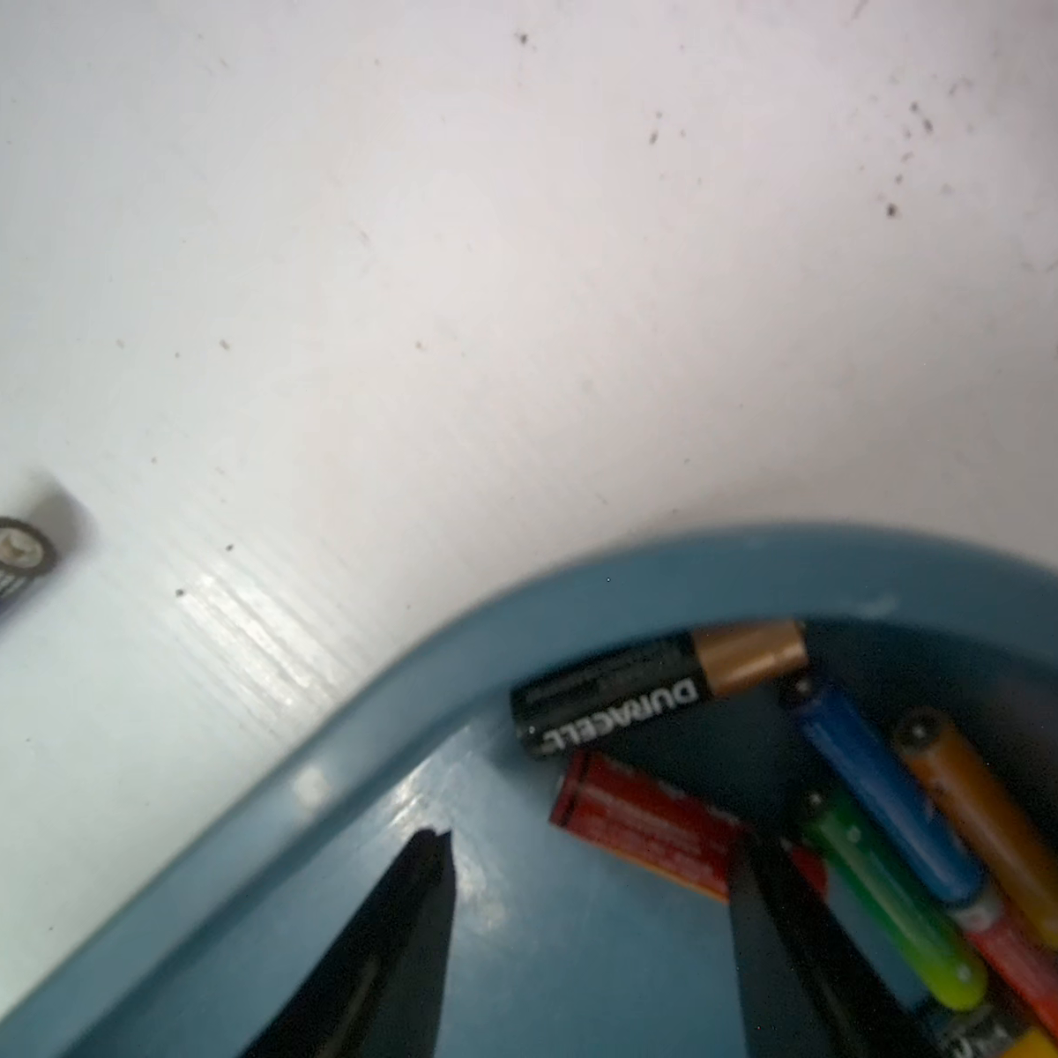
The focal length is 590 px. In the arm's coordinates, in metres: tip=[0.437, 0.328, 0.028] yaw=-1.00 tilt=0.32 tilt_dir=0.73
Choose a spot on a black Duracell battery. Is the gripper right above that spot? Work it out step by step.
Black Duracell battery: pixel (654, 696)
Going straight down, the gripper lands at: (579, 834)
Error right in the picture ≈ 0.012 m
Error up in the picture ≈ 0.024 m
Picture right, in the arm's axes = (cos(yaw), sin(yaw)) = (cos(-1.00), sin(-1.00)) = (0.540, -0.841)
Picture up, in the arm's axes = (-sin(yaw), cos(yaw)) = (0.841, 0.540)
Move = error right × picture right + error up × picture up = 0.012 × (0.540, -0.841) + 0.024 × (0.841, 0.540) = (0.027, 0.003) m
Target = tip + move = (0.437, 0.328) + (0.027, 0.003) = (0.464, 0.331) m
Length of the move = √(0.027² + 0.003²) = 0.027 m
Lined up (within 0.02 m)? 0.027 ≥ 0.02, so no
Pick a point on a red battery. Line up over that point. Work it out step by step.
Red battery: pixel (643, 821)
Going straight down, the gripper lands at: (579, 834)
Error right in the picture ≈ 0.011 m
Error up in the picture ≈ 0.002 m
Picture right, in the arm's axes = (cos(yaw), sin(yaw)) = (cos(-1.00), sin(-1.00)) = (0.540, -0.841)
Picture up, in the arm's axes = (-sin(yaw), cos(yaw)) = (0.841, 0.540)
Move = error right × picture right + error up × picture up = 0.011 × (0.540, -0.841) + 0.002 × (0.841, 0.540) = (0.008, -0.008) m
Target = tip + move = (0.437, 0.328) + (0.008, -0.008) = (0.445, 0.320) m
Length of the move = √(0.008² + (-0.008)²) = 0.011 m
Already lined up (within 0.02 m)? 0.011 < 0.02, so yes
